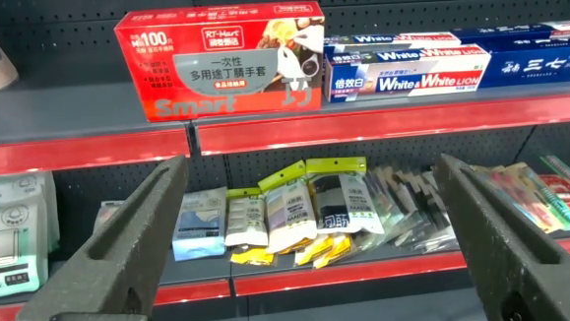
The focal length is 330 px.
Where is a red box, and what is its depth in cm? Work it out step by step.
Location: (222, 59)
Edges: (129, 67), (321, 53)
Apparent size = √((321 − 129)² + (67 − 53)²) = 193 px
True size ≈ 22.6 cm
Depth = focal length × true size / apparent size = 330 × 22.6 / 193 = 38.6 cm
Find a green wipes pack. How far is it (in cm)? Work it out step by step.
Location: (8, 215)
Edges: (7, 190), (9, 295)
Apparent size = √((9 − 7)² + (295 − 190)²) = 105 px
True size ≈ 23.4 cm
Depth = focal length × true size / apparent size = 330 × 23.4 / 105 = 73.5 cm
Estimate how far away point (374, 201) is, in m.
0.755
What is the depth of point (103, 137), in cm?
41.9
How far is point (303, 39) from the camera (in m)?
0.371
